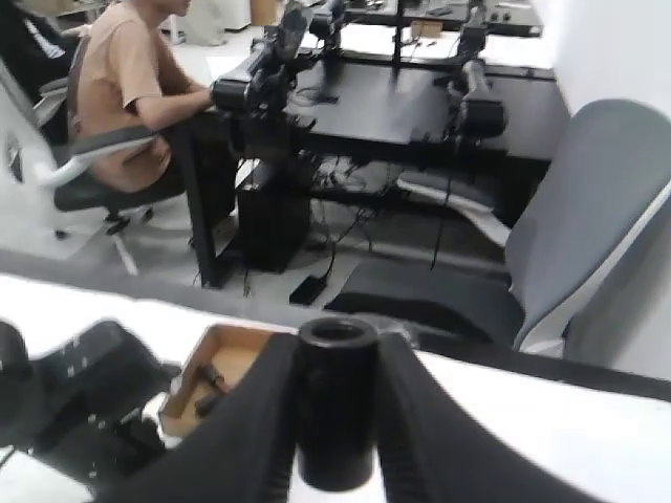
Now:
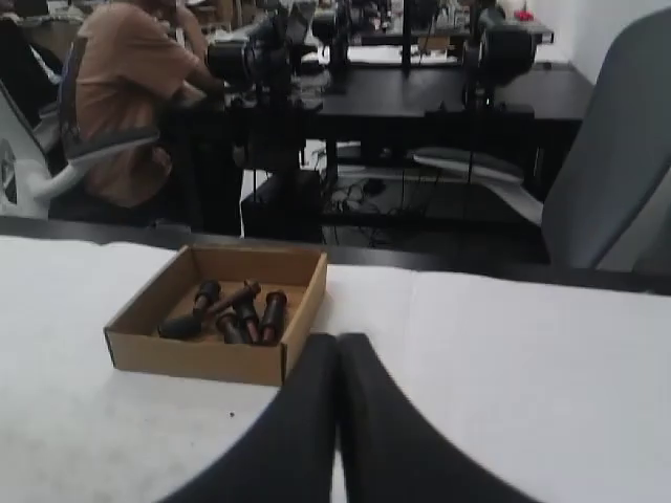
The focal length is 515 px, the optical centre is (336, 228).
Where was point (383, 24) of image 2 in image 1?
[377, 1]
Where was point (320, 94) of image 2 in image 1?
[313, 101]
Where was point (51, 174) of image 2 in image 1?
[56, 164]
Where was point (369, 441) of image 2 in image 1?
on the gripper
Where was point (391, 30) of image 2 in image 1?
[385, 8]
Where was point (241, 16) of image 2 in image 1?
out of view
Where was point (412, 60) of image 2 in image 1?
[403, 53]
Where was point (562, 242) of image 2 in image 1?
[515, 280]
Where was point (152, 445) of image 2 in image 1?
out of view
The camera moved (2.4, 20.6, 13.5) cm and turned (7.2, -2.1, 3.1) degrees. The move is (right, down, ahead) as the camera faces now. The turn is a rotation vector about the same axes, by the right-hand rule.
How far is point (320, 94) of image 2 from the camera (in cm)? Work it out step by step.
In image 1: (313, 101)
Lens distortion: small
Without the rotation = (313, 101) rotated by (-7.2, 2.1, -3.1) degrees = (327, 169)
Disparity in y = 169 − 94 = 75 px
Pixels from centre = 169 − 228 = -59 px
Depth = (focal length × move down − pixels from centre × move ahead) / disparity = (515 × 20.6 − (-59) × 13.5) / 75 = (10609 − (-796.5)) / 75 = 11405.5 / 75 = 152.1 cm
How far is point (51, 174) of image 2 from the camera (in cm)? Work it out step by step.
In image 1: (56, 164)
Lens distortion: small
Without the rotation = (56, 164) rotated by (-7.2, 2.1, -3.1) degrees = (80, 244)
Disparity in y = 244 − 174 = 70 px
Pixels from centre = 244 − 228 = 16 px
Depth = (focal length × move down − pixels from centre × move ahead) / disparity = (515 × 20.6 − 16 × 13.5) / 70 = (10609 − 216) / 70 = 10393 / 70 = 148.5 cm
